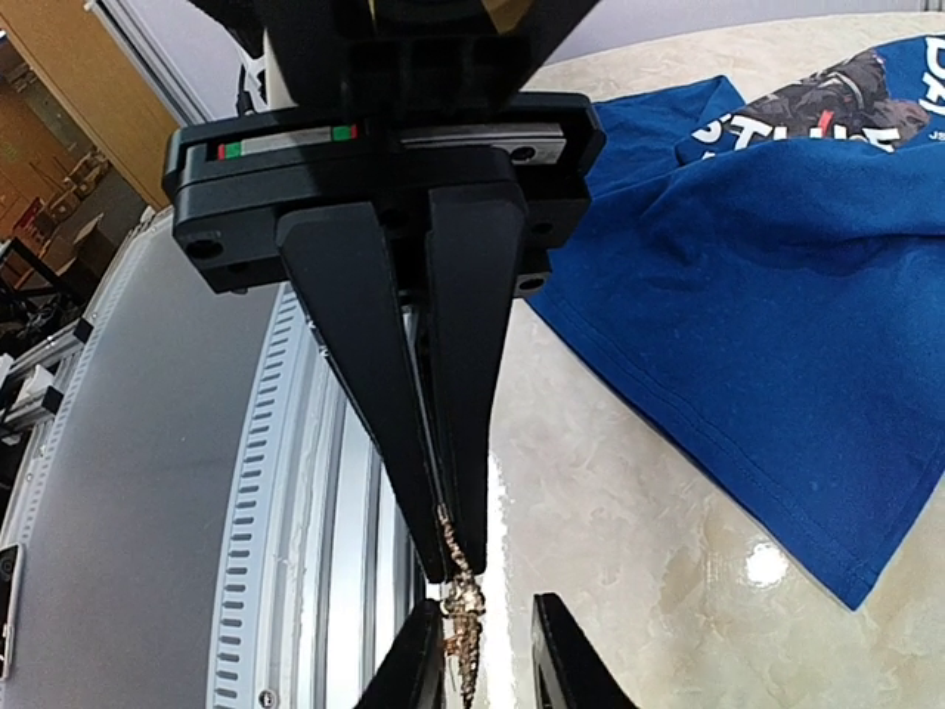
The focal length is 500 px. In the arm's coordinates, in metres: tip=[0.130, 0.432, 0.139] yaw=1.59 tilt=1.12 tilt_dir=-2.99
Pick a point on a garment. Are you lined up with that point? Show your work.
Garment: pixel (753, 288)
Spot straight below the gripper: (483, 615)
Error right in the picture ~ 0.127 m
Error up in the picture ~ 0.162 m
Picture right, in the arm's axes = (cos(yaw), sin(yaw)) = (cos(1.59), sin(1.59)) = (-0.019, 1.000)
Picture up, in the arm's axes = (-sin(yaw), cos(yaw)) = (-1.000, -0.019)
Move = error right * picture right + error up * picture up = 0.127 * (-0.019, 1.000) + 0.162 * (-1.000, -0.019) = (-0.164, 0.124) m
Goal = tip + move = (0.130, 0.432) + (-0.164, 0.124) = (-0.034, 0.556) m
Distance to move = sqrt((-0.164)**2 + 0.124**2) = 0.206 m
Lined up (within 0.02 m)? 0.206 >= 0.02, so no
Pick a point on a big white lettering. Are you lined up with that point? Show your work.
Big white lettering: pixel (749, 126)
Spot straight below the gripper: (483, 615)
Error right in the picture ~ 0.164 m
Error up in the picture ~ 0.257 m
Picture right, in the arm's axes = (cos(yaw), sin(yaw)) = (cos(1.59), sin(1.59)) = (-0.019, 1.000)
Picture up, in the arm's axes = (-sin(yaw), cos(yaw)) = (-1.000, -0.019)
Move = error right * picture right + error up * picture up = 0.164 * (-0.019, 1.000) + 0.257 * (-1.000, -0.019) = (-0.260, 0.159) m
Goal = tip + move = (0.130, 0.432) + (-0.260, 0.159) = (-0.130, 0.591) m
Distance to move = sqrt((-0.260)**2 + 0.159**2) = 0.305 m
Lined up (within 0.02 m)? 0.305 >= 0.02, so no
